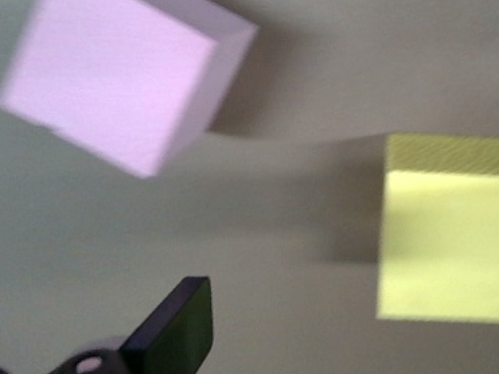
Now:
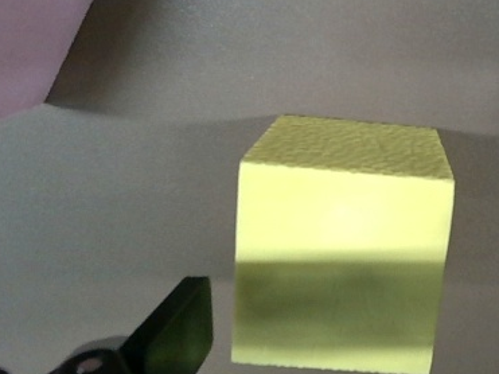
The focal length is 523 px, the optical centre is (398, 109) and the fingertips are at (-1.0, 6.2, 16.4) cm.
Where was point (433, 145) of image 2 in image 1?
out of view
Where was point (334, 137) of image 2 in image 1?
[441, 149]
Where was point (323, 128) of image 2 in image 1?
[428, 142]
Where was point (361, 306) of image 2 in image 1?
[472, 273]
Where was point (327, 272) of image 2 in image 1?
[448, 249]
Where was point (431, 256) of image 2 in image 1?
out of view
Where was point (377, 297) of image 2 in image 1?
[484, 267]
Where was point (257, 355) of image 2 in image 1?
[397, 312]
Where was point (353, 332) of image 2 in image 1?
[466, 293]
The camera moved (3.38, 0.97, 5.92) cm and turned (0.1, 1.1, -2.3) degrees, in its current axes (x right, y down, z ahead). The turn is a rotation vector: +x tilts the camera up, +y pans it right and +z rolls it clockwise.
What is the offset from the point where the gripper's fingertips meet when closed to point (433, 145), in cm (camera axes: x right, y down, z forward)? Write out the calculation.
In image 1: out of view, so can't triangulate
Estimated depth ≈ 17.6 cm
Right of the camera = (x - centre x) · depth / focal length = (433 - 398) · 17.6 / 523 = 1.2 cm
Down from the camera = (y - centre y) · depth / focal length = (145 - 109) · 17.6 / 523 = 1.2 cm
From the fingertips = (right, down, depth) - fingertips = (1.2, 1.2, 17.6) - (-1.0, 6.2, 16.4) = (2.2, -5.0, 1.2) cm
Between the fingers? no
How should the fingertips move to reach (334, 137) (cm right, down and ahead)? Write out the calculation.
In image 1: (441, 149)
Lens distortion: small
Without the rotation = (441, 149) rotated by (-0.1, -1.1, 2.3) degrees = (429, 151)
Disparity in x = 429 - 334 = 95 px
Pixels from centre = 429 - 398 = 31 px
Depth = (focal length · move right - pixels from centre · move ahead) / disparity = (523 · 3.38 - 31 · 5.92) / 95 = (1767.74 - 183.52) / 95 = 1584.22 / 95 = 16.7 cm
Right of the camera = (x - centre x) · depth / focal length = (334 - 398) · 16.7 / 523 = -2.0 cm
Down from the camera = (y - centre y) · depth / focal length = (137 - 109) · 16.7 / 523 = 0.9 cm
From the fingertips = (right, down, depth) - fingertips = (-2.0, 0.9, 16.7) - (-1.0, 6.2, 16.4) = (-1.0, -5.3, 0.3) cm
Between the fingers? no
